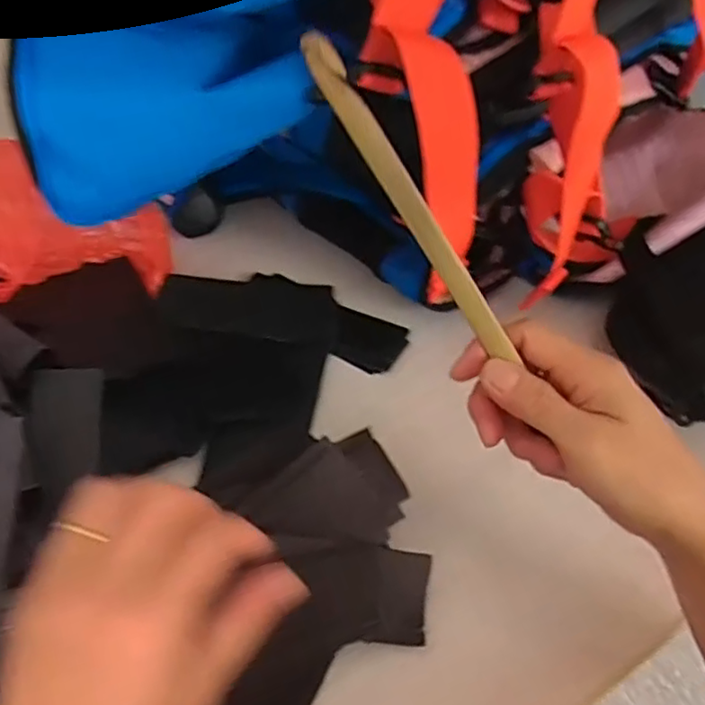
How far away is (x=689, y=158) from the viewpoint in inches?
25.45

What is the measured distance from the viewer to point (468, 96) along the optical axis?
40.1cm

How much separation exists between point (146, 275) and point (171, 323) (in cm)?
6.9

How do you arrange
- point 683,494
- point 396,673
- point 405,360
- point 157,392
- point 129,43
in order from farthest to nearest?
1. point 405,360
2. point 157,392
3. point 129,43
4. point 396,673
5. point 683,494

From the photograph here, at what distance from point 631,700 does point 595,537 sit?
87.1 cm

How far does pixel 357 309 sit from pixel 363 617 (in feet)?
0.898

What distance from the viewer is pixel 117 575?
0.775 ft

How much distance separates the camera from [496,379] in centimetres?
31.8

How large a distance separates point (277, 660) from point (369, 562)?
7.6cm

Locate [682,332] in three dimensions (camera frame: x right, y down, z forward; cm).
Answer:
(25.5, -1.6, 49.0)

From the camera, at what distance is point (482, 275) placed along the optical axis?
58.7 centimetres

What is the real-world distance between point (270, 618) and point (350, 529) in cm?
11.8

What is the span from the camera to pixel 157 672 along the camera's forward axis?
0.226 metres

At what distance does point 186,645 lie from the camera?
23.4 centimetres

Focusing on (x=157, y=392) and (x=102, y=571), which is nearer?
(x=102, y=571)

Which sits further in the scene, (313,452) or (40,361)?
(40,361)

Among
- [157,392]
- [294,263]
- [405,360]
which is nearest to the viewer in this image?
[157,392]

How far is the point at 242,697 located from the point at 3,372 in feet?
0.874

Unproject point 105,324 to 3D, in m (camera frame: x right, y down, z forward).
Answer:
(-0.202, -0.023, 0.520)

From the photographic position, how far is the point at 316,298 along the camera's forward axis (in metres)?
0.577

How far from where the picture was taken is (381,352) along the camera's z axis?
535 millimetres

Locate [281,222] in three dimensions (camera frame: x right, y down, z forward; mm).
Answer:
(-71, -129, 633)

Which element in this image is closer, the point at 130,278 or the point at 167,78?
the point at 167,78
